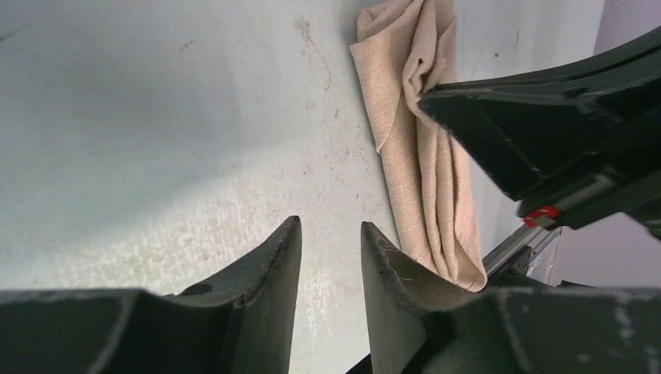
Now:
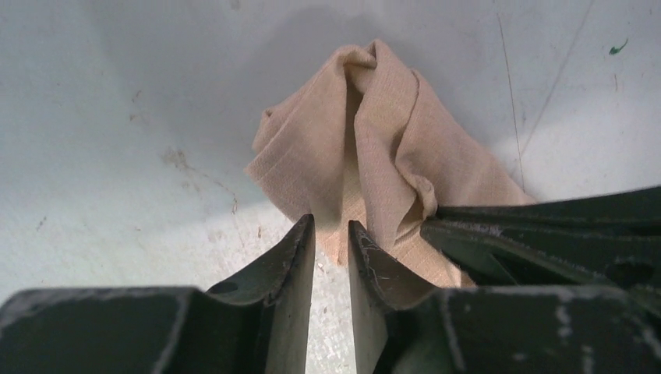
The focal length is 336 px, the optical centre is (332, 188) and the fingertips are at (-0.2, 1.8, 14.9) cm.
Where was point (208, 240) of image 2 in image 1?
[305, 109]
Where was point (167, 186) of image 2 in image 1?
[292, 50]
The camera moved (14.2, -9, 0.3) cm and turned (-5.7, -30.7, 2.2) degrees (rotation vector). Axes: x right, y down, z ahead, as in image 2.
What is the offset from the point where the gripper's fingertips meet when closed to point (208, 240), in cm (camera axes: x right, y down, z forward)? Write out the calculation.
Match in image 1: (305, 109)
Lens distortion: small
Corrected for the turn = (305, 109) rotated by (5.7, 30.7, -2.2) degrees = (495, 59)
Parallax in x = 495 - 208 = 287 px
Pixels from centre = 495 - 332 = 163 px
Depth = (focal length × move right - pixels from centre × move ahead) / parallax = (336 × 14.2 - 163 × 0.3) / 287 = (4771.2 - 48.9) / 287 = 4722.3 / 287 = 16.5 cm
Right of the camera = (x - centre x) × depth / focal length = (208 - 332) × 16.5 / 336 = -6.1 cm
Down from the camera = (y - centre y) × depth / focal length = (240 - 188) × 16.5 / 336 = 2.6 cm
Offset = (right, down, depth) - fingertips = (-6.1, 2.6, 16.5) - (-0.2, 1.8, 14.9) = (-5.9, 0.8, 1.6) cm
Between the fingers? no
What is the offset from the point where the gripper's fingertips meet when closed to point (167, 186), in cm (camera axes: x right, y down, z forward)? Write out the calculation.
Match in image 1: (292, 50)
Lens distortion: small
Corrected for the turn = (292, 50) rotated by (5.7, 30.7, -2.2) degrees = (477, -7)
Parallax in x = 477 - 167 = 310 px
Pixels from centre = 477 - 332 = 145 px
Depth = (focal length × move right - pixels from centre × move ahead) / parallax = (336 × 14.2 - 145 × 0.3) / 310 = (4771.2 - 43.5) / 310 = 4727.7 / 310 = 15.3 cm
Right of the camera = (x - centre x) × depth / focal length = (167 - 332) × 15.3 / 336 = -7.5 cm
Down from the camera = (y - centre y) × depth / focal length = (186 - 188) × 15.3 / 336 = -0.1 cm
Offset = (right, down, depth) - fingertips = (-7.5, -0.1, 15.3) - (-0.2, 1.8, 14.9) = (-7.3, -1.9, 0.4) cm
Between the fingers? no
